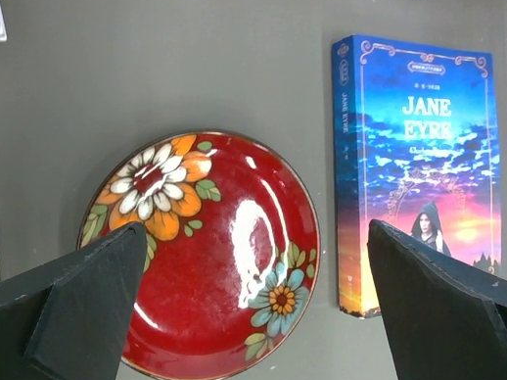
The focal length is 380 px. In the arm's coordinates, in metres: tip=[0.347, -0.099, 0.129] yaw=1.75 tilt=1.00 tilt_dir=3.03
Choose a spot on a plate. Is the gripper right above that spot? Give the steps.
Plate: at (224, 208)
Spot straight below the gripper: (187, 222)
Gap right in the picture ≈ 0.025 m
Gap up in the picture ≈ 0.010 m
Picture right, in the arm's axes = (cos(yaw), sin(yaw)) = (cos(1.75), sin(1.75)) = (-0.178, 0.984)
Picture up, in the arm's axes = (-sin(yaw), cos(yaw)) = (-0.984, -0.178)
Move = gap right × picture right + gap up × picture up = 0.025 × (-0.178, 0.984) + 0.010 × (-0.984, -0.178) = (-0.014, 0.023) m
Target = tip + move = (0.347, -0.099) + (-0.014, 0.023) = (0.333, -0.076) m
Length of the move = √((-0.014)² + 0.023²) = 0.027 m
Lined up (within 0.02 m)? 0.027 ≥ 0.02, so no
